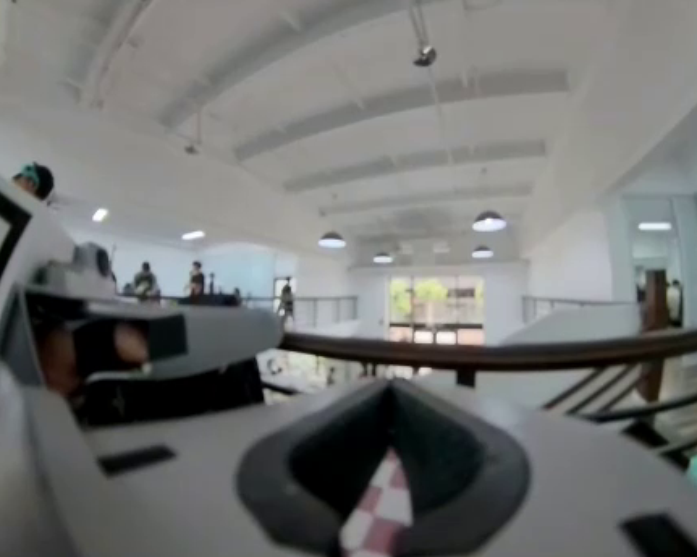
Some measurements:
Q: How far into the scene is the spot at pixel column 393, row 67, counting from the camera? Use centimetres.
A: 226.2 centimetres
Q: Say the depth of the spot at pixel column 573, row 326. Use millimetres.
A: 1471 millimetres
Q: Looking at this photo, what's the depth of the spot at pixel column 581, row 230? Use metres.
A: 2.495 metres
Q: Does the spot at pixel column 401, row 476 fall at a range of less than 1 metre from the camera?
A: yes
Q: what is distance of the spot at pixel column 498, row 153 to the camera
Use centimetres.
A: 335.1 centimetres
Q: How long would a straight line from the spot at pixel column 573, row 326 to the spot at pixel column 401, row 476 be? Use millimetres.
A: 1969 millimetres
